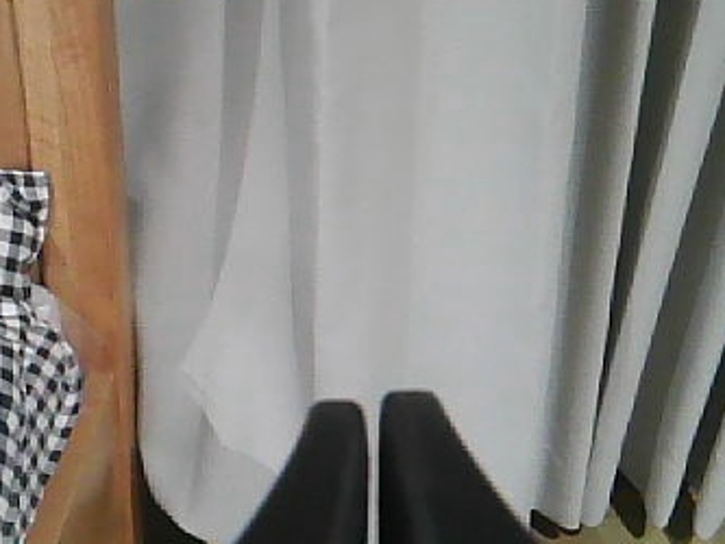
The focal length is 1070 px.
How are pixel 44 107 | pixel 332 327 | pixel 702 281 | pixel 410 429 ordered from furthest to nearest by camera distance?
pixel 702 281
pixel 332 327
pixel 44 107
pixel 410 429

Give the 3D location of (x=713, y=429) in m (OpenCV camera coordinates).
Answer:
(0.417, 0.187, 1.304)

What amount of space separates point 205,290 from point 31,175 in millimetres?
239

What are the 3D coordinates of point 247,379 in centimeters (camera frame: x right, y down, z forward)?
(-11.6, 10.9, 110.1)

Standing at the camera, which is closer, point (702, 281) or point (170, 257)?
point (170, 257)

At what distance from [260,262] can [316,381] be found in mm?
149

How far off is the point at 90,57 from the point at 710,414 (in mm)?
845

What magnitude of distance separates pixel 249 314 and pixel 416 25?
335 mm

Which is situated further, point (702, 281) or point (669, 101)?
point (702, 281)

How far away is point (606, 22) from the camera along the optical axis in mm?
1018

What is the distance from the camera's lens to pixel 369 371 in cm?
104.2

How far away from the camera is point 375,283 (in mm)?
1007

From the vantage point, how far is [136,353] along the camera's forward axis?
1.07 meters

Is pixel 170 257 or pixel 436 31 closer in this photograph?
pixel 436 31

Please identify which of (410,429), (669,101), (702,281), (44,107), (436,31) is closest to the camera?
(410,429)

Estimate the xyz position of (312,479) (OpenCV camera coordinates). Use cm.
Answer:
(-0.5, 1.9, 9.9)

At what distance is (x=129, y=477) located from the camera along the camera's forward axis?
111.7 cm

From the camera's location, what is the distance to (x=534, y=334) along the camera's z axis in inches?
41.27

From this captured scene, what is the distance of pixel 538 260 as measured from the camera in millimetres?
1015

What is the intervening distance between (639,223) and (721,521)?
441 millimetres

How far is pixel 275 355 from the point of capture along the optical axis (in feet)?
3.56

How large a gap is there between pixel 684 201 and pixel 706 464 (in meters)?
0.37

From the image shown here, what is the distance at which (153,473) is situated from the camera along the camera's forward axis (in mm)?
1159
